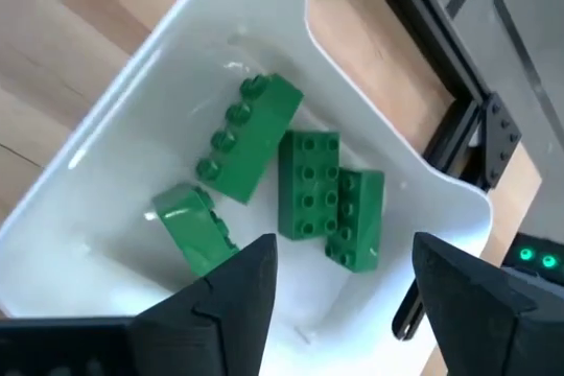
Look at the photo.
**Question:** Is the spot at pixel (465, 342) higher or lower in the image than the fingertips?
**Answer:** In the image, the spot at pixel (465, 342) appears lower than the fingertips.

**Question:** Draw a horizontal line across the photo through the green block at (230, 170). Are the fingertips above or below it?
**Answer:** The fingertips appear below the green block at (230, 170) in the photo.

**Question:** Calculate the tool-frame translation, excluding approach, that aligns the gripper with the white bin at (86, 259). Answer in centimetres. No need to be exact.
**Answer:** The sideways and vertical offset from the gripper's axis to the white bin at (86, 259) is 13 centimetres to the left and 4 centimetres down.

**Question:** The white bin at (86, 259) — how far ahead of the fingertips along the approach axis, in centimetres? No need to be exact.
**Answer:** 5 centimetres or so.

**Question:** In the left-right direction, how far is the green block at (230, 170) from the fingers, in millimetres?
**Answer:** Roughly 52 millimetres to the left for the green block at (230, 170).

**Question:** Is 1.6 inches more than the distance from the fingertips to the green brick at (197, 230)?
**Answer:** no

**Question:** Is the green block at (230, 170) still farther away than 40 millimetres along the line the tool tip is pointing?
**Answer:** yes

